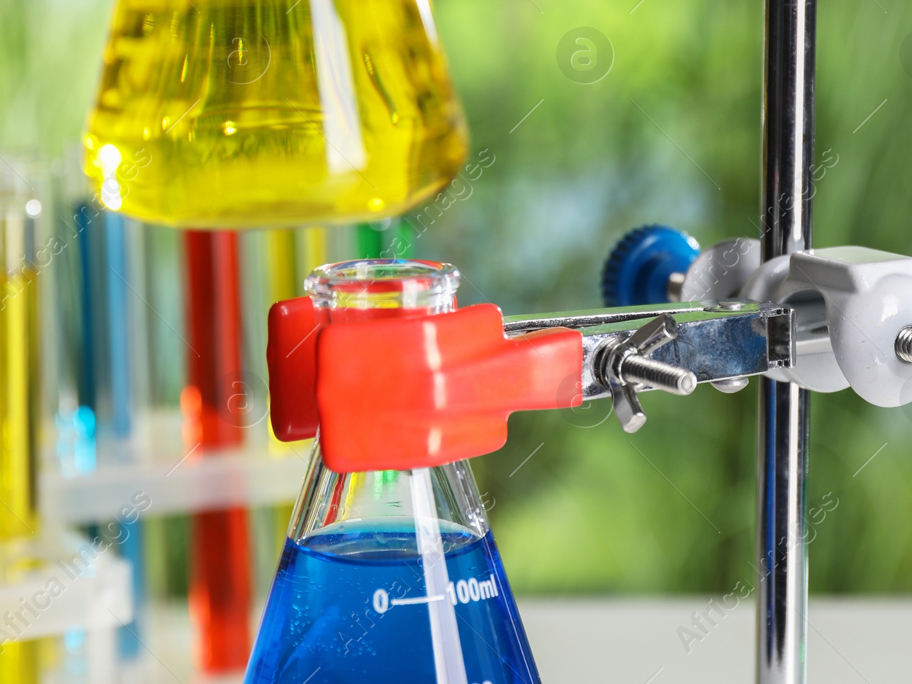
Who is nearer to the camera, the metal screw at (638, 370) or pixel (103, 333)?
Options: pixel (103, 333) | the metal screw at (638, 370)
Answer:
the metal screw at (638, 370)
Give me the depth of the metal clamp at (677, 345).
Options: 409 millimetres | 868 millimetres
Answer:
409 millimetres
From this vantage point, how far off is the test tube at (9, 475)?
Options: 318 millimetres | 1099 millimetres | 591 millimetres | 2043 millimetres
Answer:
591 millimetres
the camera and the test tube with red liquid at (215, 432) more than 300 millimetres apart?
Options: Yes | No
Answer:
Yes
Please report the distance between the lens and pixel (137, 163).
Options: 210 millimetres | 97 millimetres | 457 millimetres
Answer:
457 millimetres
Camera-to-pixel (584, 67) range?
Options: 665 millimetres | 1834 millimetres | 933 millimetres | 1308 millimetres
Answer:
933 millimetres
